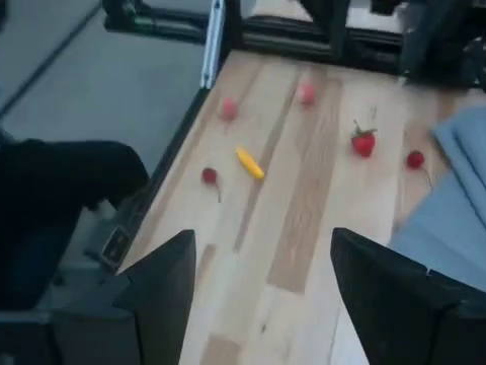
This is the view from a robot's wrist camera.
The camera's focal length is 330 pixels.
Q1. If the red strawberry at pixel 363,140 should be pushed toward the yellow banana, do the fingers go on its left or right side in the camera image?
A1. Right

Q2. Working left-to-right across the frame, which of the yellow banana and the red strawberry at pixel 363,140 gets handled last, the red strawberry at pixel 363,140 or the yellow banana?
A2. The red strawberry

